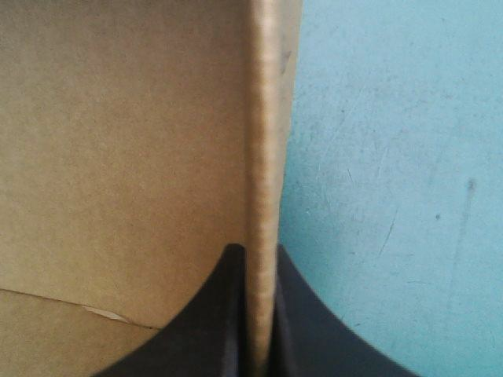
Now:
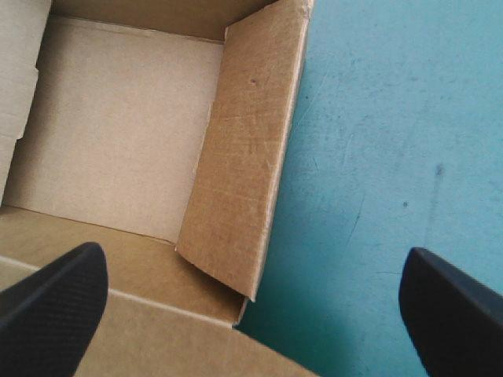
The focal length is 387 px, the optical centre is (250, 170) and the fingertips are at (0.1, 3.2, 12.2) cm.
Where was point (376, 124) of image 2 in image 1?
[410, 139]
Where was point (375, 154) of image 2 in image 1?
[409, 167]
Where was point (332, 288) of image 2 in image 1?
[364, 297]
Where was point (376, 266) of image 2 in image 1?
[408, 276]
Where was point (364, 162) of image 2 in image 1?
[398, 175]
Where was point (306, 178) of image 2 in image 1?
[340, 189]
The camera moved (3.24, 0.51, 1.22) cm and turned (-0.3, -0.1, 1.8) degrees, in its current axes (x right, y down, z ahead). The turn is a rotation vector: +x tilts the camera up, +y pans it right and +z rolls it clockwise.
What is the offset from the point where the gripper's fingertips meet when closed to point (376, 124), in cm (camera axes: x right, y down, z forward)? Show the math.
Match in image 1: (410, 139)
Lens distortion: small
With the camera's turn undone = (410, 139) rotated by (0.3, 0.1, -1.8) degrees = (410, 132)
Disparity in x = 410 − 376 = 34 px
Pixels from centre = 410 − 250 = 160 px
Depth = (focal length × move right − pixels from centre × move ahead) / disparity = (387 × 3.24 − 160 × 1.22) / 34 = (1253.88 − 195.2) / 34 = 1058.68 / 34 = 31.1 cm
Right of the camera = (x − centre x) × depth / focal length = (376 − 250) × 31.1 / 387 = 10.1 cm
Down from the camera = (y − centre y) × depth / focal length = (124 − 170) × 31.1 / 387 = -3.7 cm
From the fingertips = (right, down, depth) − fingertips = (10.1, -3.7, 31.1) − (0.1, 3.2, 12.2) = (10.0, -6.9, 18.9) cm
Between the fingers? no
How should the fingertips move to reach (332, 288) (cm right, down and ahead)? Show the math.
Match in image 1: (364, 297)
Lens distortion: small
With the camera's turn undone = (364, 297) rotated by (0.3, 0.1, -1.8) degrees = (368, 291)
Disparity in x = 368 − 332 = 36 px
Pixels from centre = 368 − 250 = 118 px
Depth = (focal length × move right − pixels from centre × move ahead) / disparity = (387 × 3.24 − 118 × 1.22) / 36 = (1253.88 − 143.96) / 36 = 1109.92 / 36 = 30.8 cm
Right of the camera = (x − centre x) × depth / focal length = (332 − 250) × 30.8 / 387 = 6.5 cm
Down from the camera = (y − centre y) × depth / focal length = (288 − 170) × 30.8 / 387 = 9.4 cm
From the fingertips = (right, down, depth) − fingertips = (6.5, 9.4, 30.8) − (0.1, 3.2, 12.2) = (6.4, 6.2, 18.6) cm
Between the fingers? no
